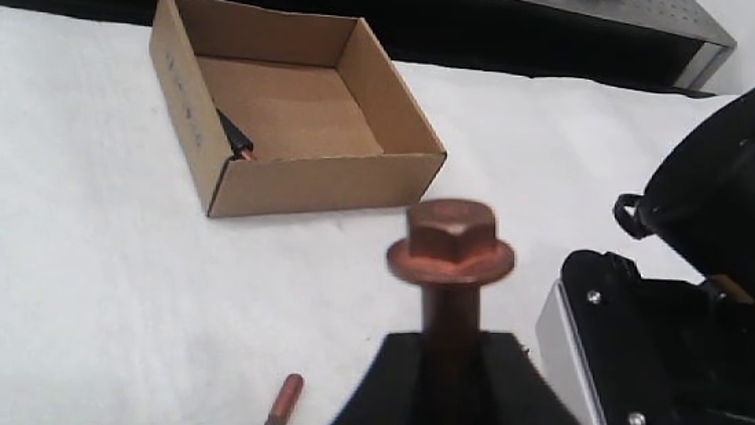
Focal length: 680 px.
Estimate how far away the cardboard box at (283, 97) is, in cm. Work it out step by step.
Physical span ≈ 15.6 cm
Edge pixels: (169, 105), (407, 90)
Apparent span = √((407 - 169)² + (105 - 90)²) = 238 px
Depth = focal length · physical span / apparent span = 680 · 15.6 / 238 = 44.6 cm
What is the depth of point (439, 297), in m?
0.10
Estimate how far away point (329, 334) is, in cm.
37.5
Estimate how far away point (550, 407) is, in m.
0.09
